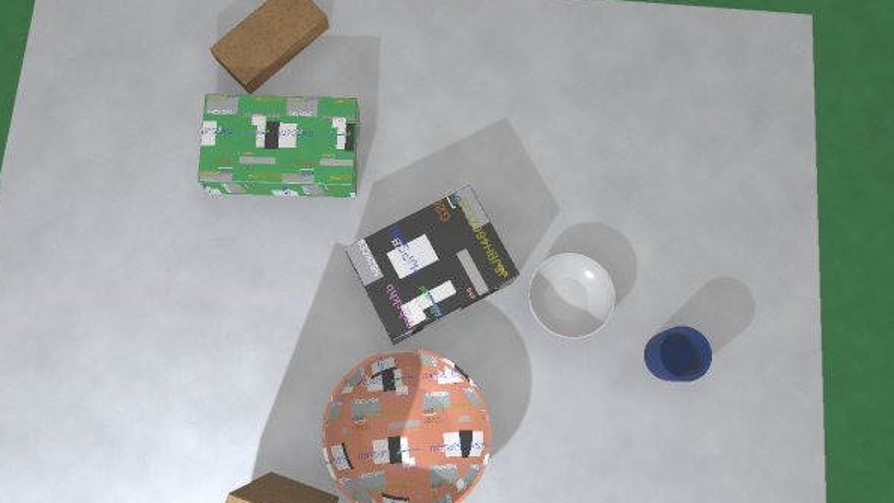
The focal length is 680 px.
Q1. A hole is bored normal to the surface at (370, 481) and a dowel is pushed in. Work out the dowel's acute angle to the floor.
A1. 47°.

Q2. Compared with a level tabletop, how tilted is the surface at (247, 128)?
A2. 0°.

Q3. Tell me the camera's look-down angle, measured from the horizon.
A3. 77°.

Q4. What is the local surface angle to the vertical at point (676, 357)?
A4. 90°.

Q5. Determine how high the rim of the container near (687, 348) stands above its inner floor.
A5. 0.04 metres.

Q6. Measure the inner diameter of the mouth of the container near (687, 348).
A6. 0.05 metres.

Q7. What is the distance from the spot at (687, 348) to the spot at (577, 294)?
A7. 0.13 metres.

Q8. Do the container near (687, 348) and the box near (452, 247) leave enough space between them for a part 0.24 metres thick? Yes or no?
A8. No.

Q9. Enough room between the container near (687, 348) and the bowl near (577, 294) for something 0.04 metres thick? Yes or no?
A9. Yes.

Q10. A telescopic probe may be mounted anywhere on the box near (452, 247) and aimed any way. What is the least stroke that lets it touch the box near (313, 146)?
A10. 0.06 metres.

